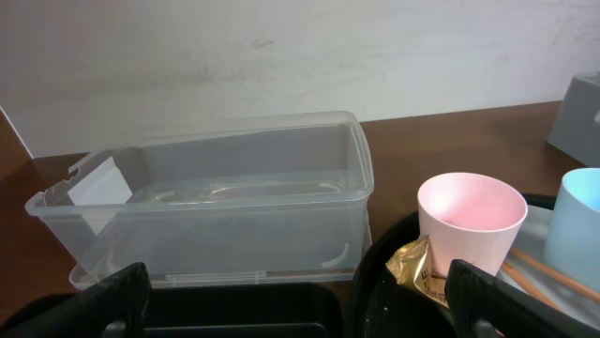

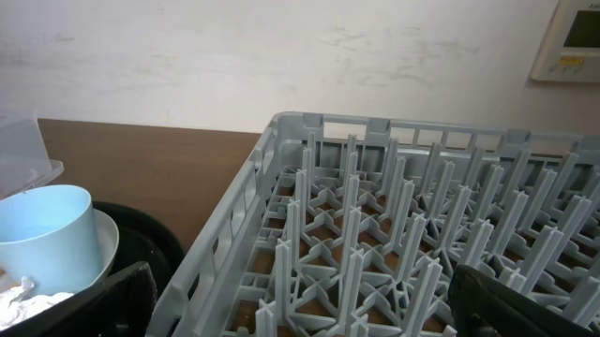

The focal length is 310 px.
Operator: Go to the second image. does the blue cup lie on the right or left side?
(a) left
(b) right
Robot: (a) left
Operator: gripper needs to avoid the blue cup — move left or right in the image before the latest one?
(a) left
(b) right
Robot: (a) left
